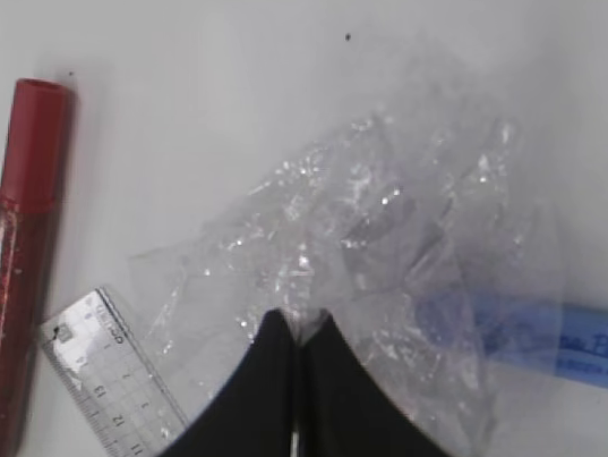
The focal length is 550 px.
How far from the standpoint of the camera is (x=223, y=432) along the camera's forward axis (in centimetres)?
7.5

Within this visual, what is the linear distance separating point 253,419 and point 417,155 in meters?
0.075

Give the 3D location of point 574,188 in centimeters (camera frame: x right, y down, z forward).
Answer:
(6.1, -0.9, 12.6)

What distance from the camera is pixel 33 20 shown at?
0.140 metres

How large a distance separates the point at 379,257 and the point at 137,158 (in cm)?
6.8

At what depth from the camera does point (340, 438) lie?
7.4 centimetres

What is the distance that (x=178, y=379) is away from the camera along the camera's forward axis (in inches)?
6.37

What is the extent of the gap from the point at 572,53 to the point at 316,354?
83mm

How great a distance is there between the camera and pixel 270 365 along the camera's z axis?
93mm

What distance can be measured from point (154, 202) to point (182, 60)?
0.124ft

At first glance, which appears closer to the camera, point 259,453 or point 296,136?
point 259,453

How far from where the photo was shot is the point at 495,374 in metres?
0.141

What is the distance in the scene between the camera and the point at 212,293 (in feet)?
0.497

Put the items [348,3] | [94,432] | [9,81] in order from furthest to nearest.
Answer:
1. [94,432]
2. [9,81]
3. [348,3]

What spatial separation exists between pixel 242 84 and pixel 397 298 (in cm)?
6.5

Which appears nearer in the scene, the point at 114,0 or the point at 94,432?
the point at 114,0

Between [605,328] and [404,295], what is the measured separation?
0.147 ft

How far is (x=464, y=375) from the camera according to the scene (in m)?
0.140

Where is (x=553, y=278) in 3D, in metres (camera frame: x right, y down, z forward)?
(0.059, 0.012, 0.133)

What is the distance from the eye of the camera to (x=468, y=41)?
0.400 ft

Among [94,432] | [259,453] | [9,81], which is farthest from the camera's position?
[94,432]

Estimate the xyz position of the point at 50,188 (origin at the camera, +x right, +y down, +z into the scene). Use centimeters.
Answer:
(-6.6, -1.0, 14.6)
